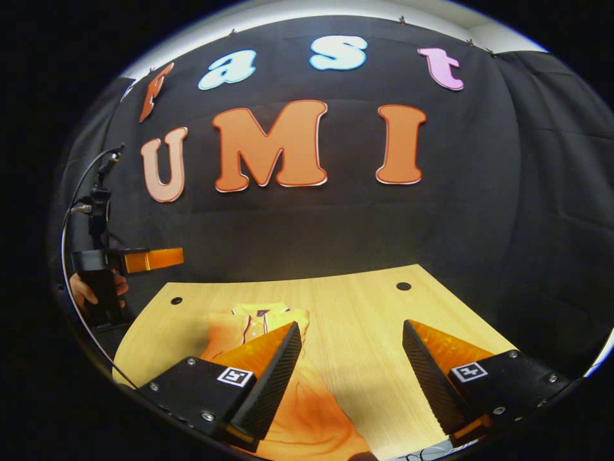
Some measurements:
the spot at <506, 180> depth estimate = 0.43 metres
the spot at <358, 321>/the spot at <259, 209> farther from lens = The spot at <259, 209>
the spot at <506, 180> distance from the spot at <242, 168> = 0.87 metres
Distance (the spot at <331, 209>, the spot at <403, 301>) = 0.38 metres
